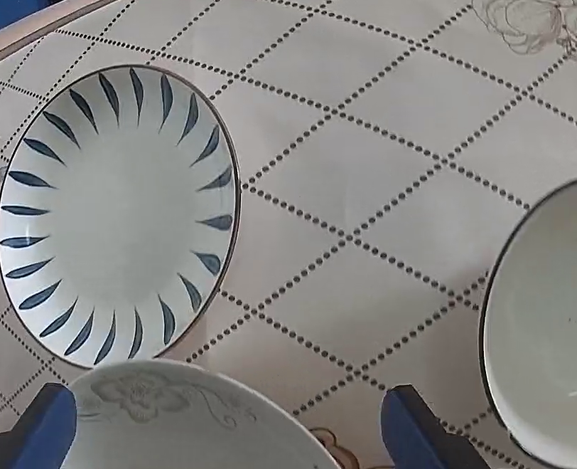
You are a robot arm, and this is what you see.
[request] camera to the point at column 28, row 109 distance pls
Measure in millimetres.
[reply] 289 millimetres
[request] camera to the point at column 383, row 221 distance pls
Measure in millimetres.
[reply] 212 millimetres
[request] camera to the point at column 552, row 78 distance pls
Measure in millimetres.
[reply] 194 millimetres
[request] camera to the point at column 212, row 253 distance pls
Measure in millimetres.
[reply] 233 millimetres
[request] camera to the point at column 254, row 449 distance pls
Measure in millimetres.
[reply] 182 millimetres
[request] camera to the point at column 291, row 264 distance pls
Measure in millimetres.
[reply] 222 millimetres
